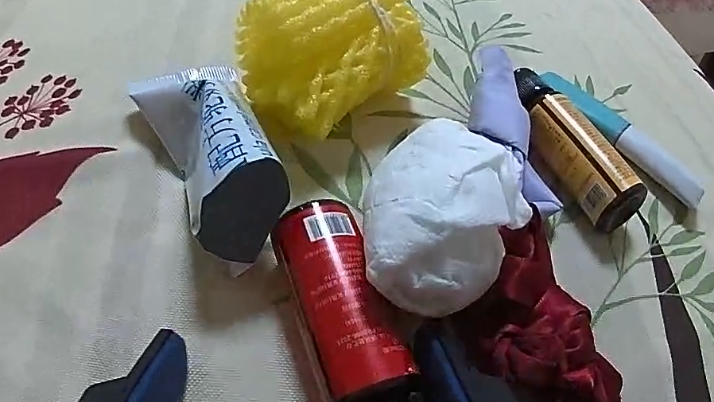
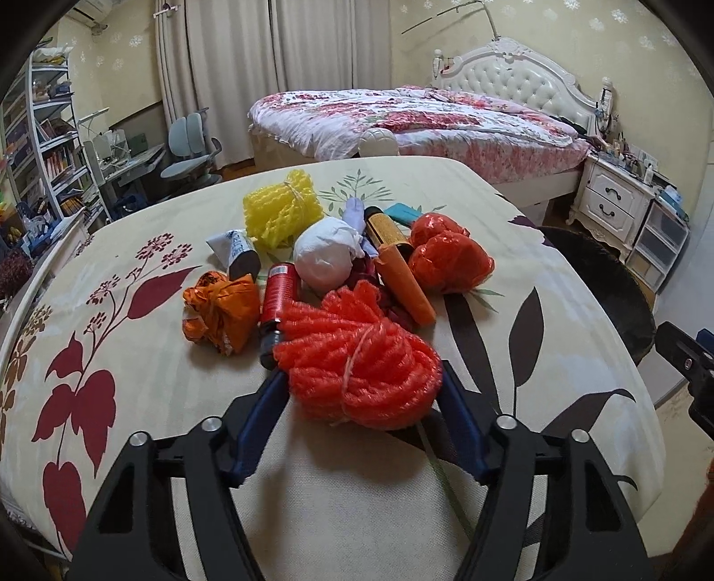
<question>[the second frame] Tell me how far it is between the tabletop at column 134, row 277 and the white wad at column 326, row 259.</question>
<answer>~231 millimeters</answer>
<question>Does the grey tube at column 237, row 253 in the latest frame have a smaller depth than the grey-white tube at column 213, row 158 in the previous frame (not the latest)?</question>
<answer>no</answer>
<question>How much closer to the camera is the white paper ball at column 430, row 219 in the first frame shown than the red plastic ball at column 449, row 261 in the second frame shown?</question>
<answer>55 millimeters</answer>
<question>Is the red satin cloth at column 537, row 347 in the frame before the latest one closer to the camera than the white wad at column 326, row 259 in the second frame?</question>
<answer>yes</answer>
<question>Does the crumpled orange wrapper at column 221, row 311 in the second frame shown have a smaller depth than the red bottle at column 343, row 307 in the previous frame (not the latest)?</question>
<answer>no</answer>
